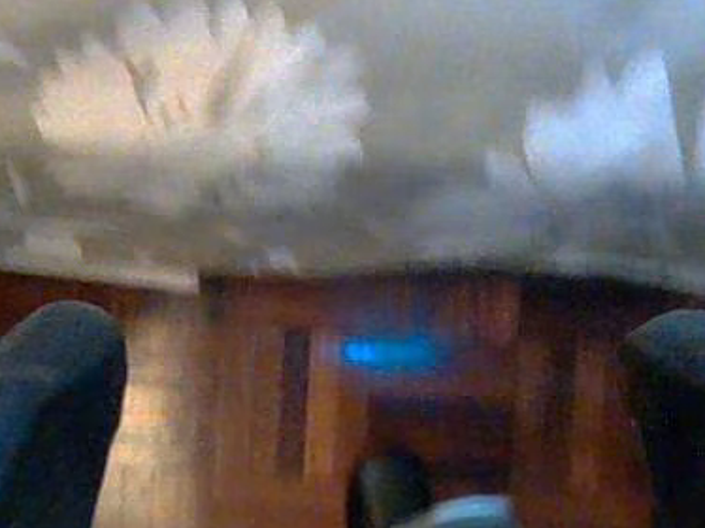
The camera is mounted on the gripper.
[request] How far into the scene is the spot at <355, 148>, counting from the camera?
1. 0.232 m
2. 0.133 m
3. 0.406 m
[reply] 1.
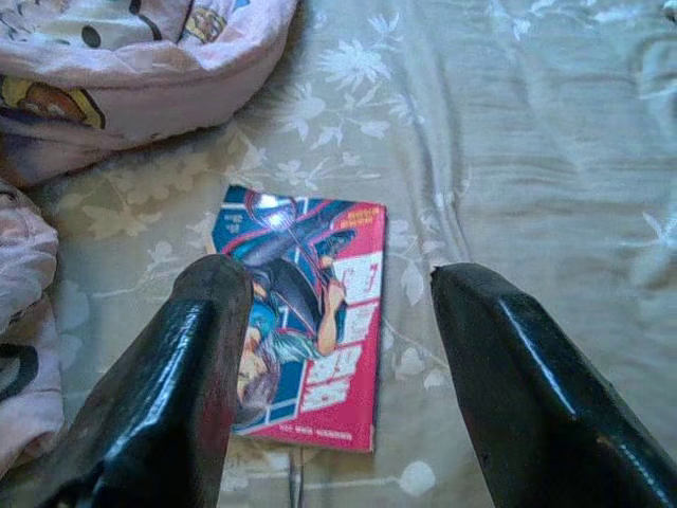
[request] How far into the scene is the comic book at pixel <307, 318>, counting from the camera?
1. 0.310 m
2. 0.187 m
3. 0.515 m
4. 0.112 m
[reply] 1.
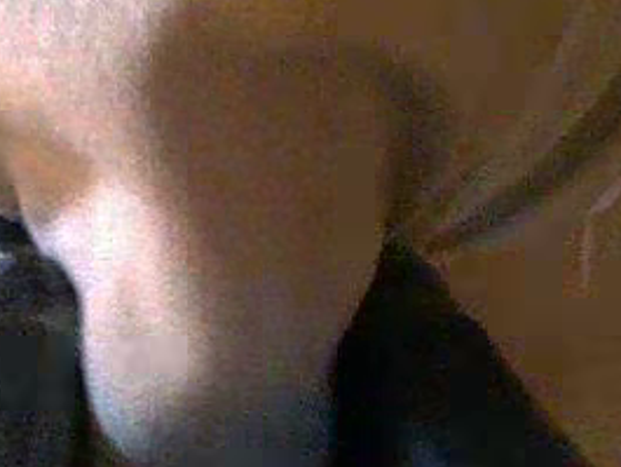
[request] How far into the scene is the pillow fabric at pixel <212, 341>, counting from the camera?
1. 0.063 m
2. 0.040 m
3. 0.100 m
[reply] 1.
